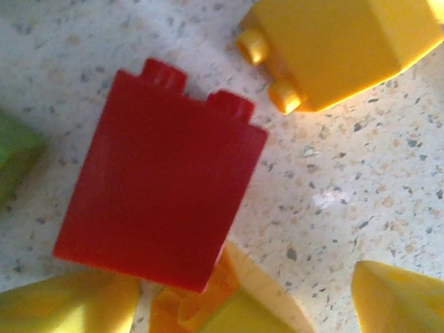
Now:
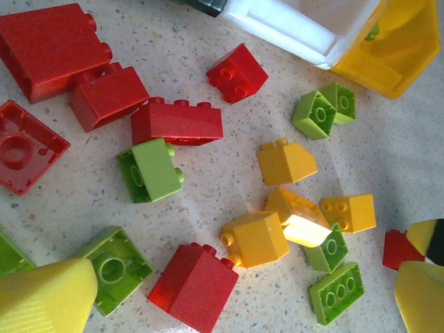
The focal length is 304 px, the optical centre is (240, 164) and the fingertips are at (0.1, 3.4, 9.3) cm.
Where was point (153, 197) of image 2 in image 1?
out of view
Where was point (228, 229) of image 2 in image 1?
[249, 20]
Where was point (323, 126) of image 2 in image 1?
out of view
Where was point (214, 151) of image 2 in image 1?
out of view
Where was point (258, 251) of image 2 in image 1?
[340, 61]
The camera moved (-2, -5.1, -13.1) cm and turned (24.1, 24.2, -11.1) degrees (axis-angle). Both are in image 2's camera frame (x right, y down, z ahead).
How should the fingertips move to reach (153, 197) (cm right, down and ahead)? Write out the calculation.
Same point in image 1: out of view, so can't triangulate
Estimated depth ≈ 16.1 cm
Right of the camera = (x - centre x) · depth / focal length = (153 - 240) · 16.1 / 304 = -4.6 cm
Down from the camera = (y - centre y) · depth / focal length = (197 - 164) · 16.1 / 304 = 1.7 cm
Offset = (right, down, depth) - fingertips = (-4.6, 1.7, 16.1) - (0.1, 3.4, 9.3) = (-4.7, -1.7, 6.8) cm
Would the fingertips close on that exact spot? no
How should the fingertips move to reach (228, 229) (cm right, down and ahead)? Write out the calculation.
Same point in image 1: (249, 20)
Lens distortion: small
With the camera's turn undone = (249, 20) rotated by (-24.1, -24.2, 11.1) degrees = (134, 146)
Shift in x = 134 - 228 = -94 px
Pixels from centre = 134 - 240 = -106 px
Depth = (focal length · move right - pixels from centre · move ahead) / shift = (304 · (-2) - (-106) · (-13.1)) / (-94) = (-608 - 1388.6) / (-94) = -1996.6 / (-94) = 21.2 cm
Right of the camera = (x - centre x) · depth / focal length = (228 - 240) · 21.2 / 304 = -0.8 cm
Down from the camera = (y - centre y) · depth / focal length = (229 - 164) · 21.2 / 304 = 4.5 cm
Offset = (right, down, depth) - fingertips = (-0.8, 4.5, 21.2) - (0.1, 3.4, 9.3) = (-0.9, 1.1, 11.9) cm
Would the fingertips close on that exact spot? no
